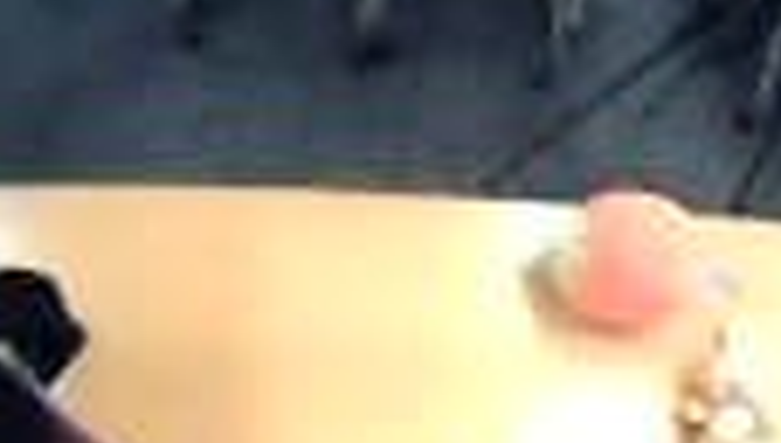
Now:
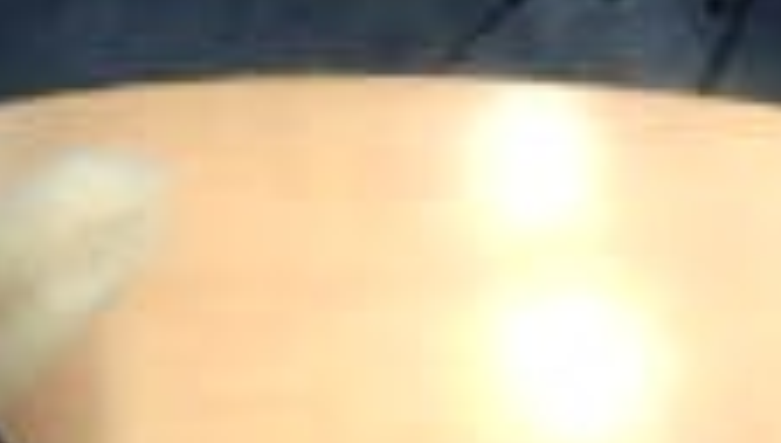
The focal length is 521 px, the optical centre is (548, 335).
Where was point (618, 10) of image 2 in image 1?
[656, 126]
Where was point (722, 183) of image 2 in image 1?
[763, 294]
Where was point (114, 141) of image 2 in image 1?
[278, 235]
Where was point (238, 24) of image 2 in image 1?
[316, 126]
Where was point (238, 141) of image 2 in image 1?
[387, 248]
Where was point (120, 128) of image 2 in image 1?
[284, 224]
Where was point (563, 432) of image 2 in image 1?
out of view
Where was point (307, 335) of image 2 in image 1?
[442, 409]
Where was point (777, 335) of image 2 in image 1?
out of view
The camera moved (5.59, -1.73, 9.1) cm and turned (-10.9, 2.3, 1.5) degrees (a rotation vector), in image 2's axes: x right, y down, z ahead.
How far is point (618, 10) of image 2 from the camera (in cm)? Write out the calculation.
In image 1: (656, 126)
Lens distortion: too large to triangulate
Depth ≈ 136.9 cm
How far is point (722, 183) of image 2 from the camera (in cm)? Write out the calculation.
In image 1: (763, 294)
Lens distortion: too large to triangulate
Depth ≈ 47.1 cm
